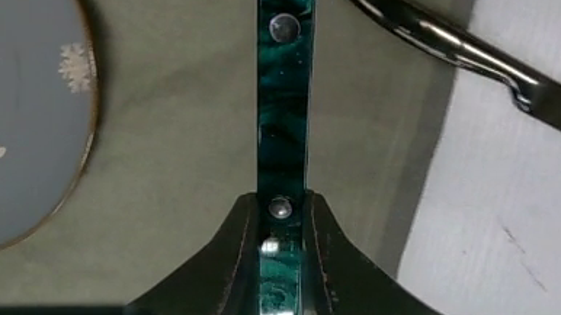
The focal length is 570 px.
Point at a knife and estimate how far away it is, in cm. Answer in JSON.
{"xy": [541, 97], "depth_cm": 25.7}
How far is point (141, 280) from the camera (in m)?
0.313
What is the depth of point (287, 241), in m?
0.142
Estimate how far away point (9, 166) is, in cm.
30.5
